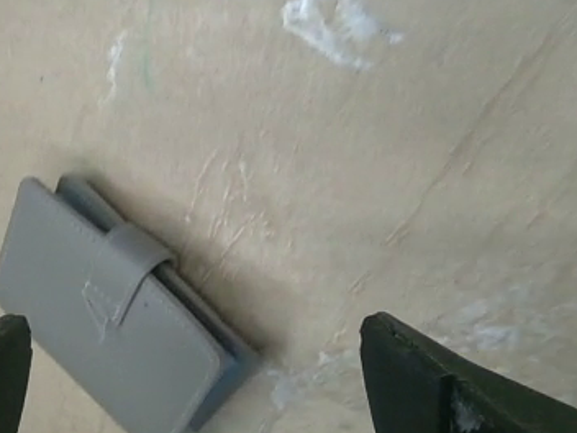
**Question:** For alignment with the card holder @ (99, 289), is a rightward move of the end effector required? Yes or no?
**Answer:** No

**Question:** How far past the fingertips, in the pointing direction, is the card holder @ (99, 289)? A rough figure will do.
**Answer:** Roughly 58mm

